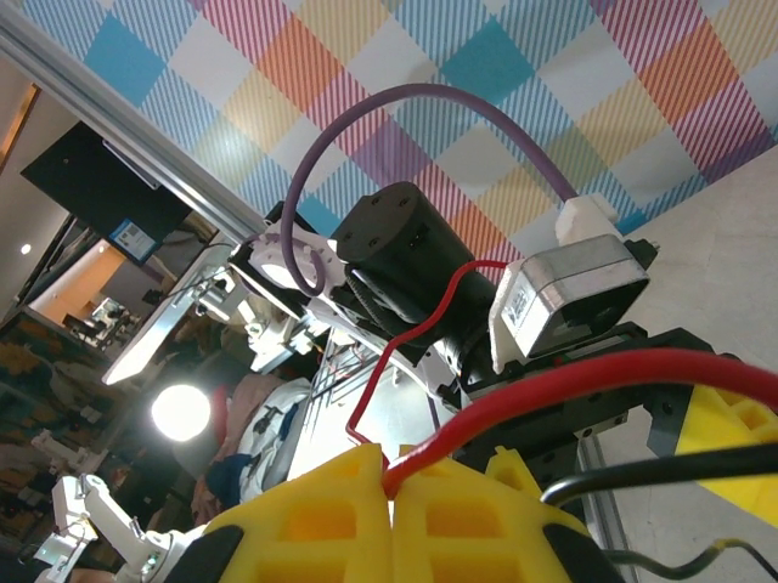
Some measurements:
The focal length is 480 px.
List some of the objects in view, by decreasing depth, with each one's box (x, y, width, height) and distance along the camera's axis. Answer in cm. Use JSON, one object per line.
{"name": "pile of clothes", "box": [192, 374, 118, 151], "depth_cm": 147.9}
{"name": "round white lamp", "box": [151, 385, 59, 57], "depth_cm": 113.0}
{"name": "black monitor", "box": [21, 123, 170, 141], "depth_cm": 78.8}
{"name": "colorful checkered cloth", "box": [6, 0, 772, 260], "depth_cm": 61.2}

